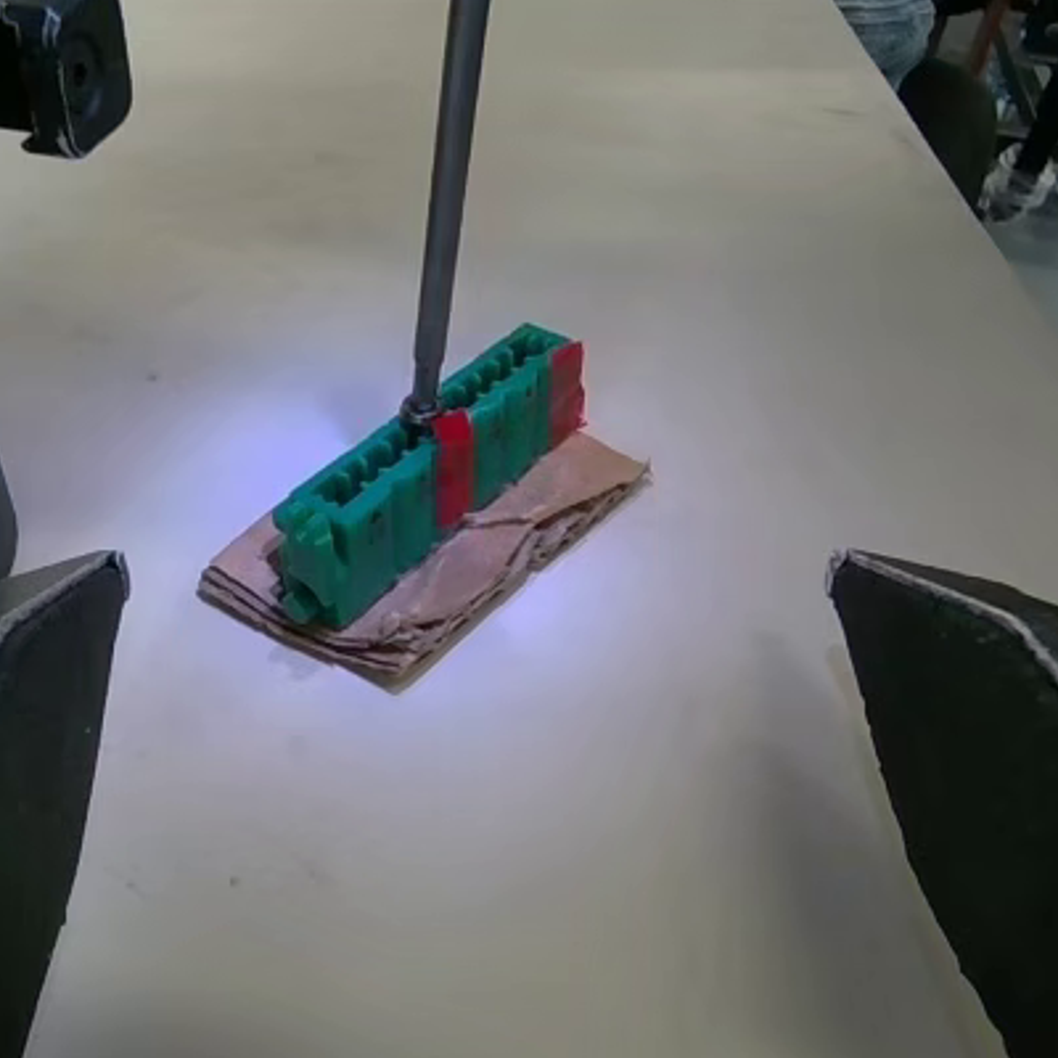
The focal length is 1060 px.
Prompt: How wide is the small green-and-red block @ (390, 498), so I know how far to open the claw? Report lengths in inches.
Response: around 0.6 inches

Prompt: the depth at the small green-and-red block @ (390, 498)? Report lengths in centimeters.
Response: around 11.3 centimeters

